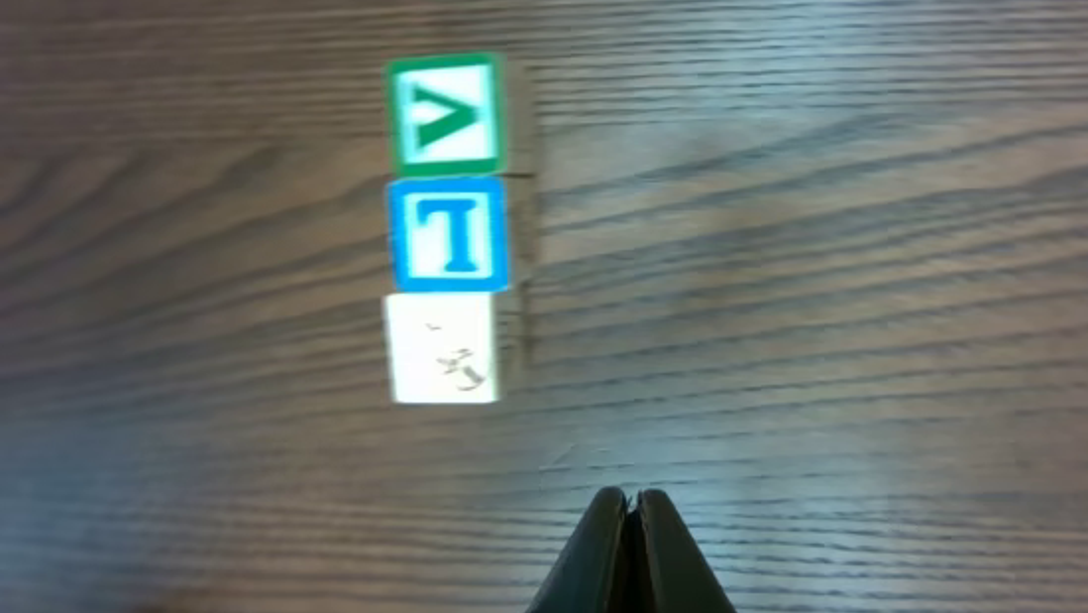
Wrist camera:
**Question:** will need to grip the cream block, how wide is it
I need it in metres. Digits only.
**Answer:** 0.030

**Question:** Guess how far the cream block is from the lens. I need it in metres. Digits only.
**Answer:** 0.172

